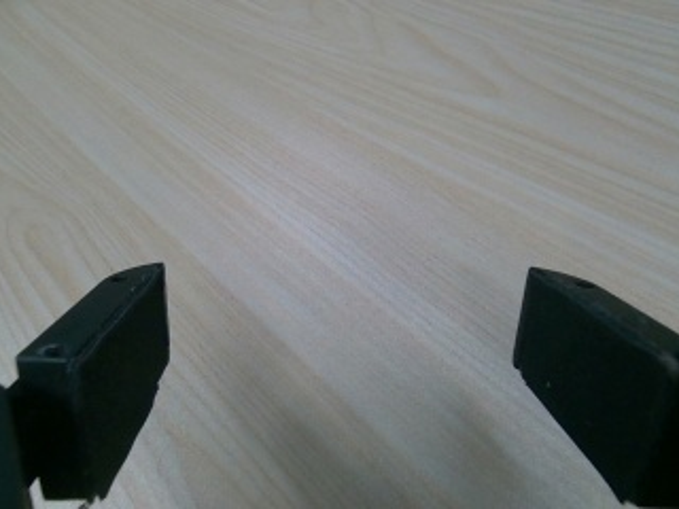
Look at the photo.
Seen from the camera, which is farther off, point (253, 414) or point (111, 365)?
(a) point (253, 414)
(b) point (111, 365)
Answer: a
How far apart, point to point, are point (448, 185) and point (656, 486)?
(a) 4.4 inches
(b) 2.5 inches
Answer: a
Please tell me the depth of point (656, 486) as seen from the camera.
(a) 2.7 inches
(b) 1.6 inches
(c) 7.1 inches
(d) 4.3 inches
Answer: a
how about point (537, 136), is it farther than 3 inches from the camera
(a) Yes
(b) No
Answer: a
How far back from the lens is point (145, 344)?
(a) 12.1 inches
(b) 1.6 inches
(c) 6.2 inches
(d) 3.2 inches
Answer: d
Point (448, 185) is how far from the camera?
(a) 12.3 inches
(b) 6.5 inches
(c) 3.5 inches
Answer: b
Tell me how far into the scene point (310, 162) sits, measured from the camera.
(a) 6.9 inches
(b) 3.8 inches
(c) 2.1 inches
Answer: a
